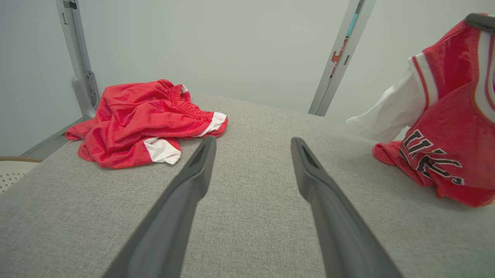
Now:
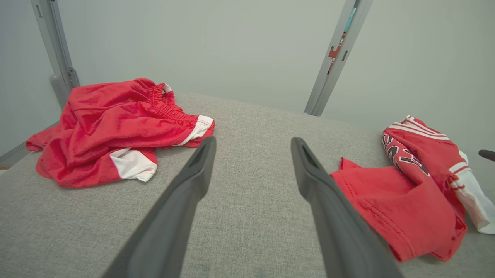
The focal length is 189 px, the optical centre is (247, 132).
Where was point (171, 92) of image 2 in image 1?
[188, 93]
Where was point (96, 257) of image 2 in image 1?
[136, 220]
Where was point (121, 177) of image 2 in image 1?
[152, 160]
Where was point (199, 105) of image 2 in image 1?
[212, 104]
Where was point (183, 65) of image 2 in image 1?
[194, 69]
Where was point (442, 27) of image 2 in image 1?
[440, 33]
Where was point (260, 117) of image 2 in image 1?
[267, 115]
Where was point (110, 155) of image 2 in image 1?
[144, 142]
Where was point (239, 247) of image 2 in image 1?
[252, 217]
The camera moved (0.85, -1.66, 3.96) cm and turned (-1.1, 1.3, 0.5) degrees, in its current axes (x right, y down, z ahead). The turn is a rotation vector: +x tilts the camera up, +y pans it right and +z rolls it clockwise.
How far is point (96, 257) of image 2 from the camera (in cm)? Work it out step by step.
Same point in image 1: (136, 220)
Lens distortion: too large to triangulate
Estimated depth ≈ 15.1 cm
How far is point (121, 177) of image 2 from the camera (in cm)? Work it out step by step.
Same point in image 1: (152, 160)
Lens distortion: small
Corrected for the turn = (152, 160) rotated by (1.1, -1.3, -0.5) degrees = (147, 157)
Parallax in x = 147 - 121 = 26 px
Pixels from centre = 147 - 247 = -100 px
Depth = (focal length · move right - pixels from centre · move ahead) / parallax = (189 · 0.85 - (-100) · 3.96) / 26 = (160.65 - (-396)) / 26 = 556.65 / 26 = 21.4 cm
